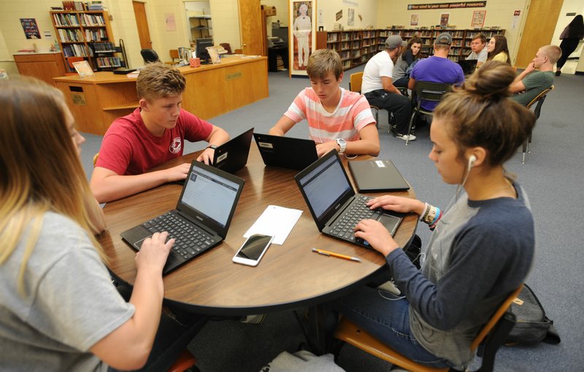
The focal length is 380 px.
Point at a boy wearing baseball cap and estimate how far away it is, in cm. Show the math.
Position in the image: (386, 87)
Edge pixels: (387, 38), (398, 138)
Size in the image = √((398 - 387)² + (138 - 38)²) = 101 px
Physical size ≈ 107.3 cm
Distance = focal length · physical size / size in the image = 380 · 107.3 / 101 = 403.7 cm
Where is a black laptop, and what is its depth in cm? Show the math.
Position in the image: (193, 216)
Edge pixels: (136, 249), (236, 176)
Size in the image = √((236 - 136)² + (249 - 176)²) = 124 px
Physical size ≈ 40.2 cm
Distance = focal length · physical size / size in the image = 380 · 40.2 / 124 = 123.2 cm
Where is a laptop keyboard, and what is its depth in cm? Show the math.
Position in the image: (182, 235)
Edge pixels: (150, 219), (208, 248)
Size in the image = √((208 - 150)² + (248 - 219)²) = 65 px
Physical size ≈ 20.6 cm
Distance = focal length · physical size / size in the image = 380 · 20.6 / 65 = 120.4 cm
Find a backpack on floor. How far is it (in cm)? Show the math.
Position in the image: (531, 321)
Edge pixels: (523, 284), (539, 342)
Size in the image = √((539 - 523)² + (342 - 284)²) = 60 px
Physical size ≈ 25.2 cm
Distance = focal length · physical size / size in the image = 380 · 25.2 / 60 = 159.6 cm
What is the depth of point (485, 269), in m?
0.893
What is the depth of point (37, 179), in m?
0.843
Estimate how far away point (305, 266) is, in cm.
108.8
